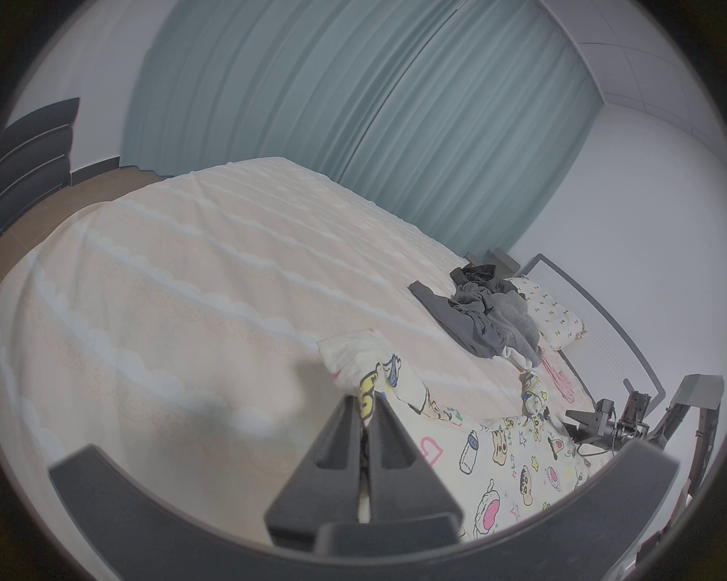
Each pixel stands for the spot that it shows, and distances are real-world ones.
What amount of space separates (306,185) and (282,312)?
0.536 metres

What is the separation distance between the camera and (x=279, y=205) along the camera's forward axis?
0.339m

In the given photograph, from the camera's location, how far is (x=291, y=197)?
1.330ft

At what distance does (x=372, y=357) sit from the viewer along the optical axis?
0.091 metres

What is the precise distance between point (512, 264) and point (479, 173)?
0.840 m

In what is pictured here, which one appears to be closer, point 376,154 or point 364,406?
point 364,406

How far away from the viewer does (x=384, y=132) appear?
0.965 meters

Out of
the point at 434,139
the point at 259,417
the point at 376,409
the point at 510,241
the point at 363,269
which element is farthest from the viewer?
the point at 510,241

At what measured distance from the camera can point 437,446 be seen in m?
0.107

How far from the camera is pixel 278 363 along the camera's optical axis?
0.426 ft

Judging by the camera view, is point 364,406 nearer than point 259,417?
Yes

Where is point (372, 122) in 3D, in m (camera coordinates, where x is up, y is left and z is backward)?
(0.970, -0.057, -0.919)

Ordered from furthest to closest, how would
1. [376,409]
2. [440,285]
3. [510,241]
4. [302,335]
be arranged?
[510,241] → [440,285] → [302,335] → [376,409]

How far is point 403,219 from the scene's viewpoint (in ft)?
4.364

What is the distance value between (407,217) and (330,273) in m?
1.238

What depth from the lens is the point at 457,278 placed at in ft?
1.872

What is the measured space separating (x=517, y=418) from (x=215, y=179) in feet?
2.121

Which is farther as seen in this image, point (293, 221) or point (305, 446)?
point (293, 221)

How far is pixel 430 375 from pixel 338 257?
21.0cm

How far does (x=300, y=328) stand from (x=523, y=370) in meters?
0.466

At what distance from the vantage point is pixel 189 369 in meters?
0.091

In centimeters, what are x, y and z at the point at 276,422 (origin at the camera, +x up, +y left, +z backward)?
(-7.9, 5.1, -9.8)

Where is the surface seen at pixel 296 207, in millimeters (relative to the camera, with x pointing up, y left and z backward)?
(172, 136, -376)
